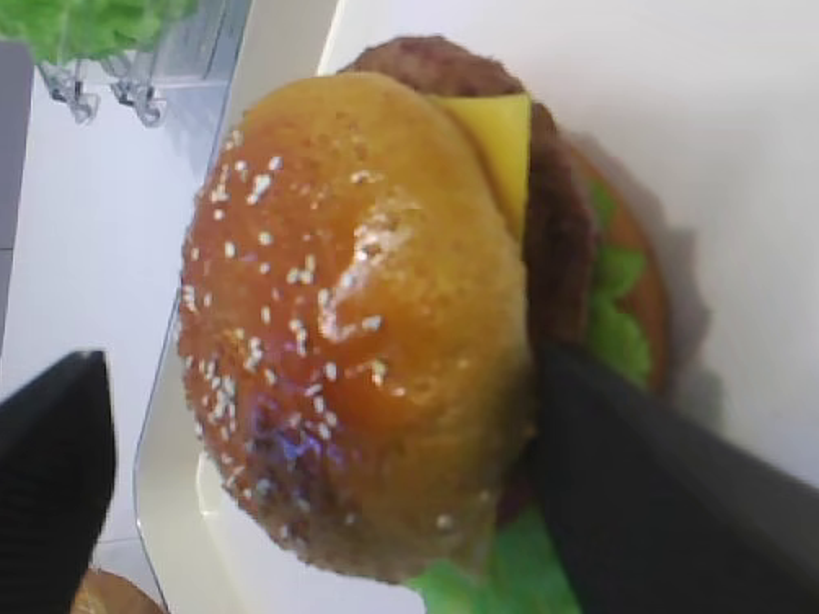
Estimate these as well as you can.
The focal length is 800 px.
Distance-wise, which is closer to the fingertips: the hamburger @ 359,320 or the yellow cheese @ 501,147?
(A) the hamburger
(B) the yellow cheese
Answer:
A
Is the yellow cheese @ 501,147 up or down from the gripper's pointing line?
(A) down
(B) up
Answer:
B
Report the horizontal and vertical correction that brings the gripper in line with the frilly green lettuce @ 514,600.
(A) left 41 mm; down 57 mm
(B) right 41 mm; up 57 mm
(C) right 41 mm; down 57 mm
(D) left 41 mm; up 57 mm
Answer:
C
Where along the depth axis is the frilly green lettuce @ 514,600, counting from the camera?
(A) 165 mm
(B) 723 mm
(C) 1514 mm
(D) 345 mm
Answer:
A
